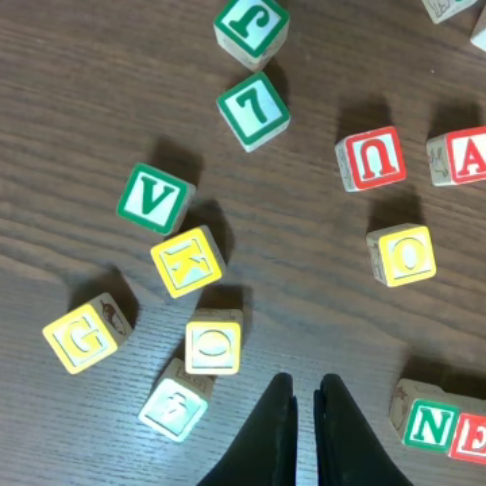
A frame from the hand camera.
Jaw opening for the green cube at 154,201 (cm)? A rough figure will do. The physical width of the green cube at 154,201 comes out to 3 cm.
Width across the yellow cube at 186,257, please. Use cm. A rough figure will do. A gripper closing on the yellow cube at 186,257 needs an opening of about 3 cm.
